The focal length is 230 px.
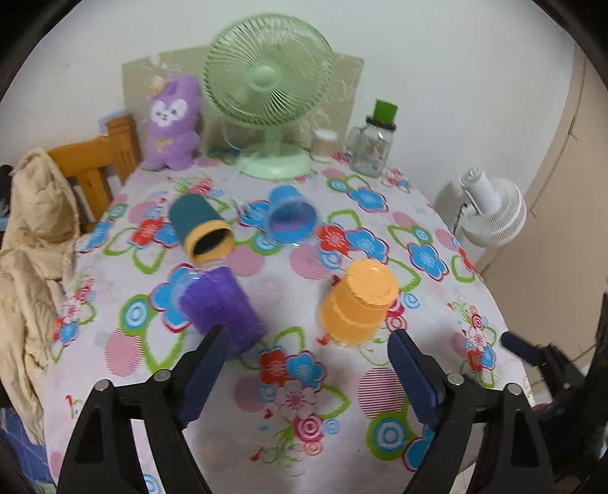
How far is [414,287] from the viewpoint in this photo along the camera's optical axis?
31.2cm

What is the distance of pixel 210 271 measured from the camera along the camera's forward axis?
0.198 meters

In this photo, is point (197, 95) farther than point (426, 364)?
Yes

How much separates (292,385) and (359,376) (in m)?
0.071

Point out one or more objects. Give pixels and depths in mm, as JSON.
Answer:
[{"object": "blue cup", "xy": [291, 220], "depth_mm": 360}, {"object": "green fan", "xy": [268, 95], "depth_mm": 286}, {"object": "white fan", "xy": [492, 213], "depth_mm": 587}, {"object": "small container", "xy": [323, 143], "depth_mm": 496}, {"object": "purple cup", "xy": [219, 310], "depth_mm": 187}, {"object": "green lid", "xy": [385, 112], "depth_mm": 404}]

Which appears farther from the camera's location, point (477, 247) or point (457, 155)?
point (477, 247)

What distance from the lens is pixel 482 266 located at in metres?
1.126

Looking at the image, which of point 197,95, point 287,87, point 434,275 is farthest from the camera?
point 197,95

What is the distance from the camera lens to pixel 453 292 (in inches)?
12.51

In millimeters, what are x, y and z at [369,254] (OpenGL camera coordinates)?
(95, 16, -342)

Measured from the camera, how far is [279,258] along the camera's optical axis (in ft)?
1.022

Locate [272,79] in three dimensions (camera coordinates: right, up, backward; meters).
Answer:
(-0.050, 0.273, -0.261)

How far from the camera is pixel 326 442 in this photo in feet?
0.568

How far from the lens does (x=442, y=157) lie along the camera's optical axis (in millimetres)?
646

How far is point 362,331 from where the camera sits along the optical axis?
216mm

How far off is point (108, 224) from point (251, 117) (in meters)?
0.319

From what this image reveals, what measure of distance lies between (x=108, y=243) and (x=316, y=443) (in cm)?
40.7

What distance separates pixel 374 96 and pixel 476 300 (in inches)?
21.19
